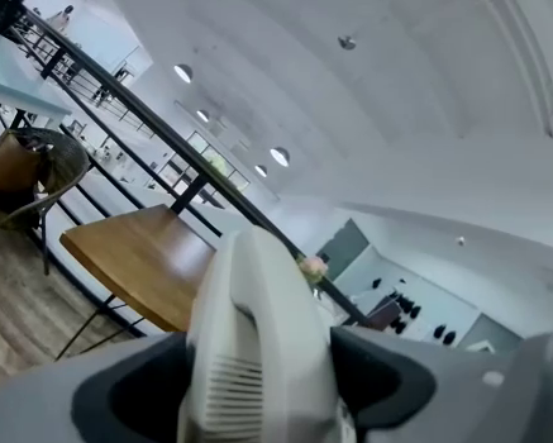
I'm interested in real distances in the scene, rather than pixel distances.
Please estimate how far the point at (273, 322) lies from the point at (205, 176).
about 1190mm
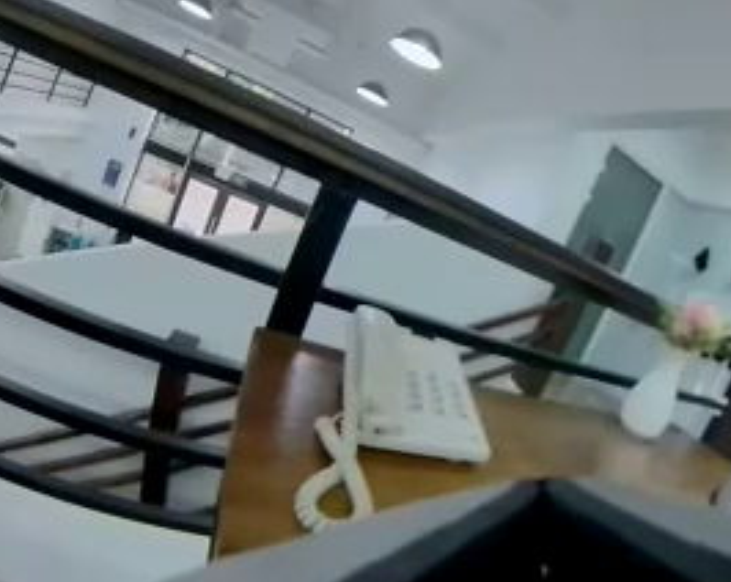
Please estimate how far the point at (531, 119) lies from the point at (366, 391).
about 4184mm
